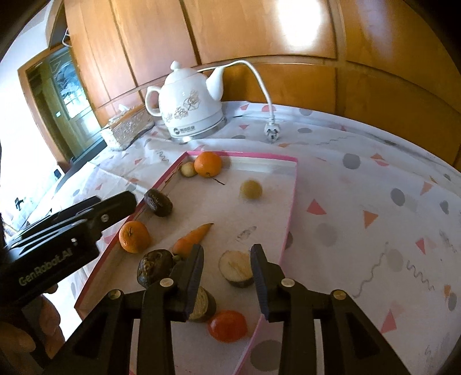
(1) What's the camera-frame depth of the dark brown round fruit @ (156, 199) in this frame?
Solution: 21.7 centimetres.
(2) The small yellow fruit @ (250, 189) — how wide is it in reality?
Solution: 2.7 centimetres.
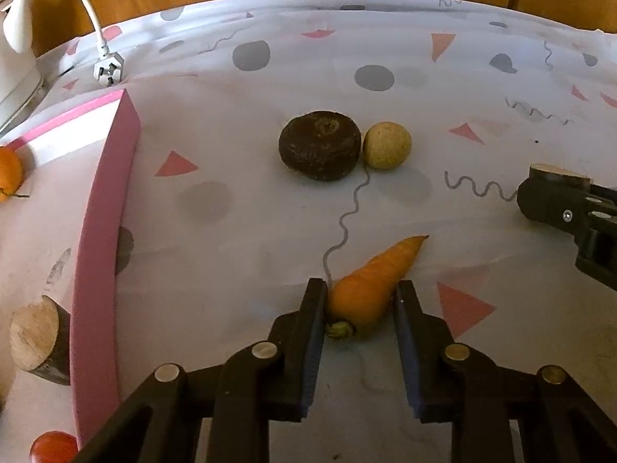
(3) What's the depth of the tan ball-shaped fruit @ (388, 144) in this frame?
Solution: 16.2 centimetres.
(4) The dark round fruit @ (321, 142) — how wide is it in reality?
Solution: 4.0 centimetres.
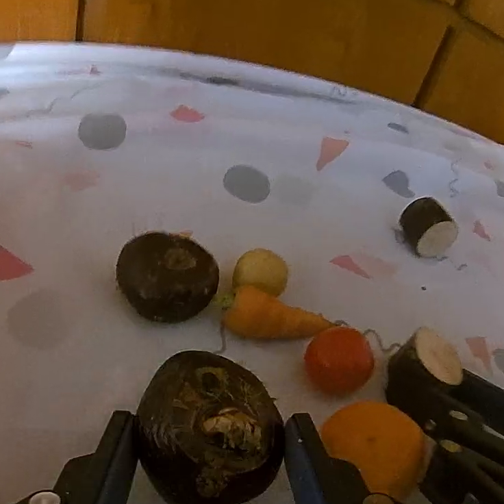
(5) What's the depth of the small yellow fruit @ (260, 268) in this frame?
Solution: 18.7 centimetres.
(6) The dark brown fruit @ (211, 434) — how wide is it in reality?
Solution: 4.0 centimetres.
